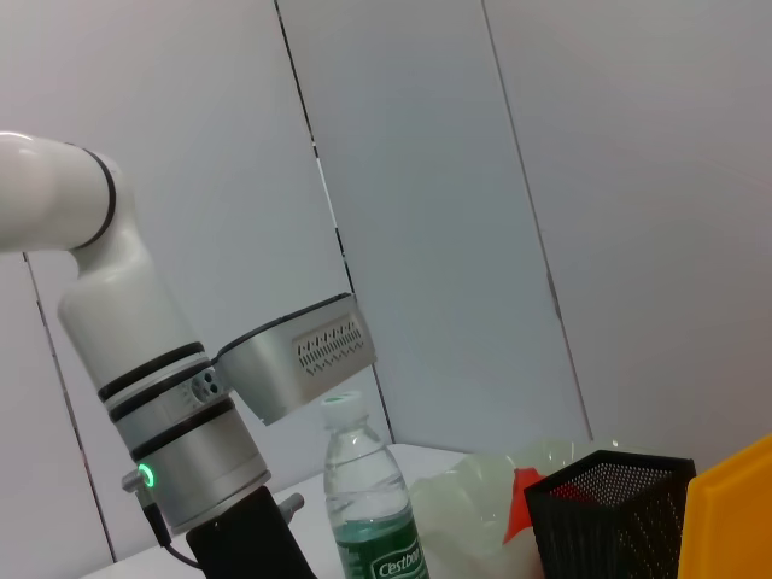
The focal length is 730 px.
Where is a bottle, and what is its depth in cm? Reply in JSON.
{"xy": [366, 489], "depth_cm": 50.7}
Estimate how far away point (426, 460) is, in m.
0.95
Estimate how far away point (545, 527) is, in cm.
43.4
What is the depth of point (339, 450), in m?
0.52
